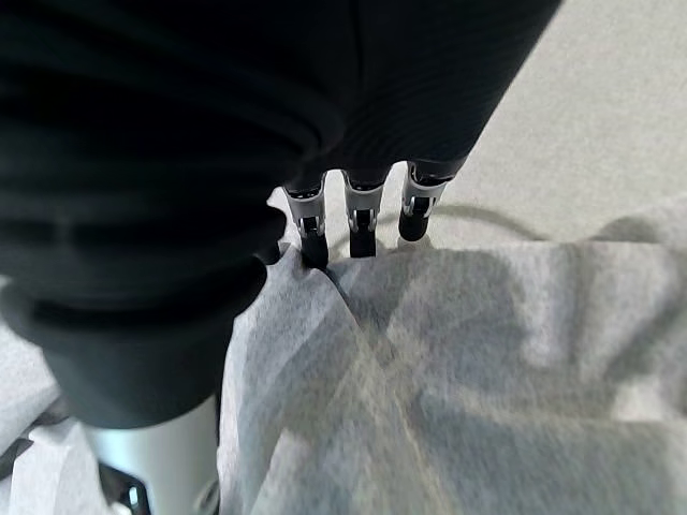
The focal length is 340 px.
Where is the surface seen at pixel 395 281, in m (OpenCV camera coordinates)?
(0.028, 0.003, 0.137)

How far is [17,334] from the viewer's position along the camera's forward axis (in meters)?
0.051

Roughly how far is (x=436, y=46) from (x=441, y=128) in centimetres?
3.0

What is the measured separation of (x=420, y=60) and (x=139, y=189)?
0.174 feet

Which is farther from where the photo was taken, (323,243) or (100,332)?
(323,243)

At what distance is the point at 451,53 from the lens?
61 mm

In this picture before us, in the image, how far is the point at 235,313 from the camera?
0.215 feet

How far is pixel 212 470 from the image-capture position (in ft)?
0.268

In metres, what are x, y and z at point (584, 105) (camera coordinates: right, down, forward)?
(0.122, -0.080, 0.161)

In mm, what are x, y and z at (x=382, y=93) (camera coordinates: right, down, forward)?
(11, -37, 71)

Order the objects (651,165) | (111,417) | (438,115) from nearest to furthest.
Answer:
(111,417) < (438,115) < (651,165)

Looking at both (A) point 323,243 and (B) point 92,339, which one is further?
(A) point 323,243

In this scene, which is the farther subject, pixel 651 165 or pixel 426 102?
pixel 651 165

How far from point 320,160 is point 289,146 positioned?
0.121 ft

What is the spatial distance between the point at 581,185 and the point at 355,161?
4.42 inches

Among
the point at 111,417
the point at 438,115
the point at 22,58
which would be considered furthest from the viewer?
the point at 438,115

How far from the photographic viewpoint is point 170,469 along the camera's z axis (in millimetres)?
71

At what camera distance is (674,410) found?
9.6 cm

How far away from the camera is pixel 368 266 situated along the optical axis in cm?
14.4

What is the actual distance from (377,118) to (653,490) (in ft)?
0.399

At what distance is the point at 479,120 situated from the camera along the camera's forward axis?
8.6 cm

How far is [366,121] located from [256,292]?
1.87 inches

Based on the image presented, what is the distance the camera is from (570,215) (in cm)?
14.4
